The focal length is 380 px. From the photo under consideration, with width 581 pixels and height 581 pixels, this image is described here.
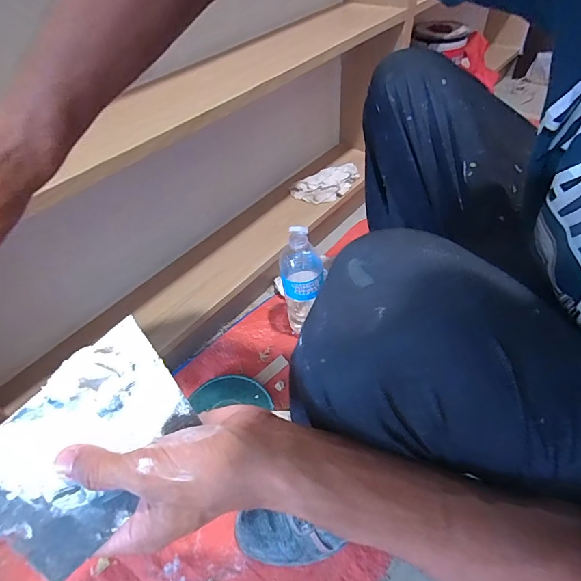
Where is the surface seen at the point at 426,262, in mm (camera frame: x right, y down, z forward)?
(74, -15, 208)

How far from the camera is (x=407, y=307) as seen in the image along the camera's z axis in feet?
0.657

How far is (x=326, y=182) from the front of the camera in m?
0.949

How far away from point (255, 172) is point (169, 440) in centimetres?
87.6

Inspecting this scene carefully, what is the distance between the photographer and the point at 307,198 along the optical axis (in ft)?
3.073

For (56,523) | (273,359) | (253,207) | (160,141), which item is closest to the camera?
(56,523)

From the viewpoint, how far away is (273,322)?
830mm

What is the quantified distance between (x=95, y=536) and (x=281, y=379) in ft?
1.708

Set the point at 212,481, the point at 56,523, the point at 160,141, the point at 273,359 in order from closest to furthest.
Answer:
1. the point at 212,481
2. the point at 56,523
3. the point at 160,141
4. the point at 273,359

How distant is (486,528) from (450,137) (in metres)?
0.404

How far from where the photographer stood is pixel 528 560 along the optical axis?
21.2 centimetres

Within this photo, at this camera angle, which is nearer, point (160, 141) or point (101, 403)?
point (101, 403)

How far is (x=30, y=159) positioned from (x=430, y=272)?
0.997 feet

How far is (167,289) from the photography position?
0.755m

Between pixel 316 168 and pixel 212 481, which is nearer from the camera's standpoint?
pixel 212 481

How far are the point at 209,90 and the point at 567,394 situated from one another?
57.7 cm

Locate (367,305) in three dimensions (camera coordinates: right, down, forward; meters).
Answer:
(0.042, 0.008, 0.208)

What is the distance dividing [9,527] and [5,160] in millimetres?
250

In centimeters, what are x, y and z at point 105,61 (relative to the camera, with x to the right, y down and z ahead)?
(-13.0, -16.1, 26.9)

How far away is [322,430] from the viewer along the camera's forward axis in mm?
248

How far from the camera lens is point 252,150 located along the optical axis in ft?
3.119

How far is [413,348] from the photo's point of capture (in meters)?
0.196
